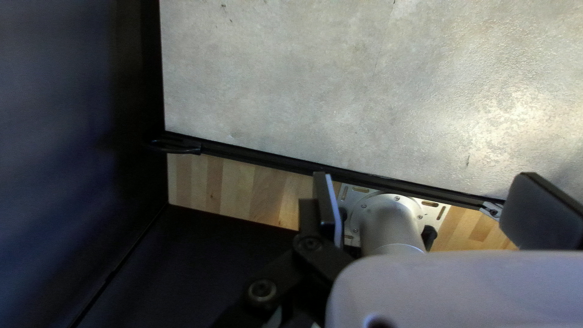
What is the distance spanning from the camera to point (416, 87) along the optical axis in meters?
0.445

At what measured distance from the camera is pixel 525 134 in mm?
457

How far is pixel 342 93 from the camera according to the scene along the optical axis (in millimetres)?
462

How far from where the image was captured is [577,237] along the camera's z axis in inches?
4.41

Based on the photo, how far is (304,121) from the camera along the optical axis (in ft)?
1.608

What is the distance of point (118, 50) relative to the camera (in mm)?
556

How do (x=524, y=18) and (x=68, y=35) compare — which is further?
(x=68, y=35)

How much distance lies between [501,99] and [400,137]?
5.47 inches

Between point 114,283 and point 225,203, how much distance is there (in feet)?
1.371

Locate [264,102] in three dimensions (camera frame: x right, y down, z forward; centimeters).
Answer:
(-3.9, -10.3, 48.3)

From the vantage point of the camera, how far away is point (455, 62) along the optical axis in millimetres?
423

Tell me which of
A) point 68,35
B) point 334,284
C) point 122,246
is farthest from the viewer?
point 122,246

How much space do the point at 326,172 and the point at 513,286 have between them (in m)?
0.448

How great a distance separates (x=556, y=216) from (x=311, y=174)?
40.9 centimetres

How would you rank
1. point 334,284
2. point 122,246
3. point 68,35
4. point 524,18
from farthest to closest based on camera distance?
1. point 122,246
2. point 68,35
3. point 524,18
4. point 334,284

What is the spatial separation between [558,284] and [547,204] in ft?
0.223

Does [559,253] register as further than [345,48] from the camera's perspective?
No

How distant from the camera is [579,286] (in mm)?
71

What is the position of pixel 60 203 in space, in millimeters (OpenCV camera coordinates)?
(-387, 55, 540)

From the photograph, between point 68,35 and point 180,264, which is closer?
point 68,35

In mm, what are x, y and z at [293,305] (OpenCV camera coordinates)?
(1, 43, 101)

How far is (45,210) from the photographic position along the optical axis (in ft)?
1.672

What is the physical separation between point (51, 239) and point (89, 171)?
0.129 metres
